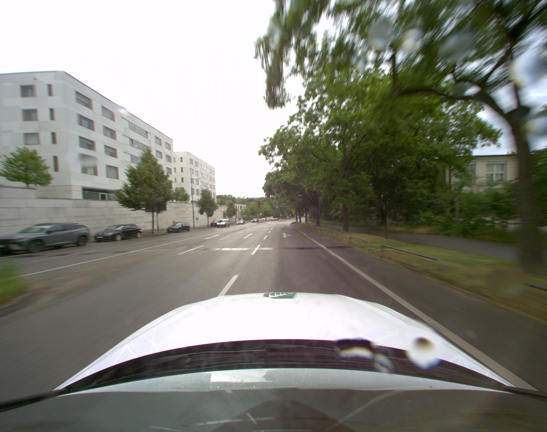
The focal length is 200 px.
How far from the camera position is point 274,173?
2697cm

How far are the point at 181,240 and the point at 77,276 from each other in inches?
434

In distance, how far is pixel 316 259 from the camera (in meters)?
7.68

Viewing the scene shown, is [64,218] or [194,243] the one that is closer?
[194,243]

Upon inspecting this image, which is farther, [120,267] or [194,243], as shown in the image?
[194,243]

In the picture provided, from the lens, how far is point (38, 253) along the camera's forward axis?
1181 cm

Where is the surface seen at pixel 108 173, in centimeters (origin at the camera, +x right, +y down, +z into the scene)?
(-2641, -637, 3210)

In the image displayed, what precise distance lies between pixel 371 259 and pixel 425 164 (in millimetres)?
12880

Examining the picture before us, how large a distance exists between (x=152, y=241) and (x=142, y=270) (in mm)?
12454

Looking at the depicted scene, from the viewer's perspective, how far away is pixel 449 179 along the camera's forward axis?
72.6 ft

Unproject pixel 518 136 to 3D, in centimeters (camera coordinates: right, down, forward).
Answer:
(485, -156, 412)

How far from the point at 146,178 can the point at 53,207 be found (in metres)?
8.34

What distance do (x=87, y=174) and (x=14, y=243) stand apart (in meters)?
22.5

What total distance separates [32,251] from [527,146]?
20694 mm

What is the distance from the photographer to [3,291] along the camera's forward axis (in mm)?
3607

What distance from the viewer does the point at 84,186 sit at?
27.7 metres

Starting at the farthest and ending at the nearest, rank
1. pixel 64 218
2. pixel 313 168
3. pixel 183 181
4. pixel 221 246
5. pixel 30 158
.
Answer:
pixel 183 181, pixel 30 158, pixel 64 218, pixel 313 168, pixel 221 246

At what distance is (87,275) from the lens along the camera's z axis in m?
5.84

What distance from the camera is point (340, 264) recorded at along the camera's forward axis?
6673mm

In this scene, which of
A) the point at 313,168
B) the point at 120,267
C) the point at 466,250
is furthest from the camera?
the point at 313,168

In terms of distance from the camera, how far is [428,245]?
955 centimetres

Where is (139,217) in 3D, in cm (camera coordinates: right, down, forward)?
(-2106, 42, 3129)

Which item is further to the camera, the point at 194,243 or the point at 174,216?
the point at 174,216
